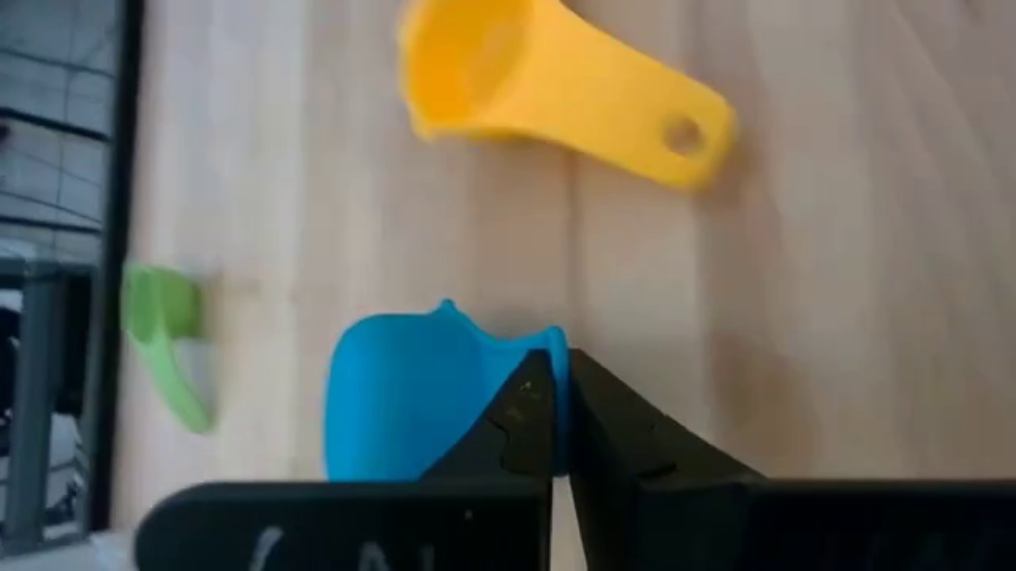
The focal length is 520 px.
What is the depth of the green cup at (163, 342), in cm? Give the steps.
Physical span: about 10.3 cm
Edges: (157, 267), (170, 408)
Span in the image = sqrt((170 - 157)^2 + (408 - 267)^2) = 142 px
Depth = focal length * physical span / span in the image = 520 * 10.3 / 142 = 37.7 cm
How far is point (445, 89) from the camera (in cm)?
21.4
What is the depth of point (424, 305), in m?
0.239
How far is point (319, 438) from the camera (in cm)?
27.6
